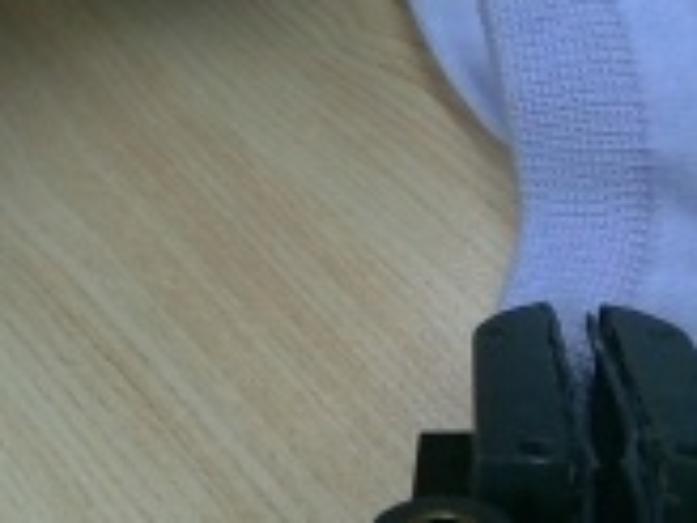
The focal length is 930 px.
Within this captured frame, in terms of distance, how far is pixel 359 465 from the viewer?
0.12 m

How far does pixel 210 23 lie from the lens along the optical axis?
0.528 ft

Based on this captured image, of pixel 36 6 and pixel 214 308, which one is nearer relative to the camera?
pixel 214 308

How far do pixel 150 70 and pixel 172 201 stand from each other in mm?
27

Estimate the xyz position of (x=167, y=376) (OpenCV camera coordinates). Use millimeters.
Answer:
(-24, 16, 132)

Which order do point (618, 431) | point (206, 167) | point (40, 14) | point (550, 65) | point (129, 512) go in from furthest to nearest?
point (40, 14)
point (206, 167)
point (129, 512)
point (550, 65)
point (618, 431)

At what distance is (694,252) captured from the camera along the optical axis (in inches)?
3.72

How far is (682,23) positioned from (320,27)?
0.221ft

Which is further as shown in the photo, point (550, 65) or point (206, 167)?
point (206, 167)

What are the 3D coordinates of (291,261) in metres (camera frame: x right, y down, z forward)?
(-0.008, 0.000, 0.135)

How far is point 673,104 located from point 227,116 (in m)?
0.08

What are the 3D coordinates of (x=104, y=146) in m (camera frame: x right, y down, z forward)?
(-0.038, -0.018, 0.155)

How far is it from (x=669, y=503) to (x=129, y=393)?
0.08 meters

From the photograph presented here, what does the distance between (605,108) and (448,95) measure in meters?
0.04

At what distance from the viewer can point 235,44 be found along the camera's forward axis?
15.7 centimetres

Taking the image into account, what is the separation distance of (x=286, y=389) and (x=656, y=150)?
5.8cm

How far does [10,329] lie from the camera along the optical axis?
0.14 metres

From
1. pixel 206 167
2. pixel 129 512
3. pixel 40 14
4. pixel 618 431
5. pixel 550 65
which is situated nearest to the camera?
pixel 618 431

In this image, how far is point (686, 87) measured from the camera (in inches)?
3.81

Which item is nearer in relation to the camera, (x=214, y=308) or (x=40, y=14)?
(x=214, y=308)

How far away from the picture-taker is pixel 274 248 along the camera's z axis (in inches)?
5.38

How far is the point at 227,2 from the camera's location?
16.2cm

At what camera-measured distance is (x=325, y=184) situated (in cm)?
13.9
